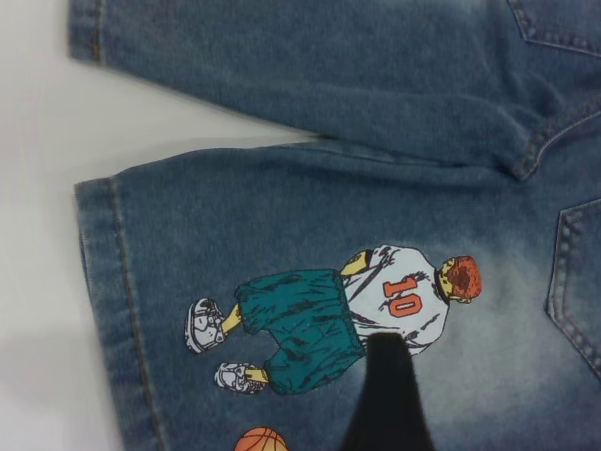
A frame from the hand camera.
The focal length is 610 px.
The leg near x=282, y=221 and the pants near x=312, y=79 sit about 7.8 centimeters from each other.
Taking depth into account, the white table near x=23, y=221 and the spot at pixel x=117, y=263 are 4.5 centimeters apart.
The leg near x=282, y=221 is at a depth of 29.6 centimeters.
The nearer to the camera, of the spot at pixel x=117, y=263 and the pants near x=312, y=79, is the spot at pixel x=117, y=263.
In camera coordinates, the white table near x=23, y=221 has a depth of 27.5 centimeters.
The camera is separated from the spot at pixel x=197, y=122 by 30.0 centimeters.
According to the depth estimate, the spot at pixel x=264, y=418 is 27.2 centimeters from the camera.
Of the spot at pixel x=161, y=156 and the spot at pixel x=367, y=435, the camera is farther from the spot at pixel x=161, y=156.
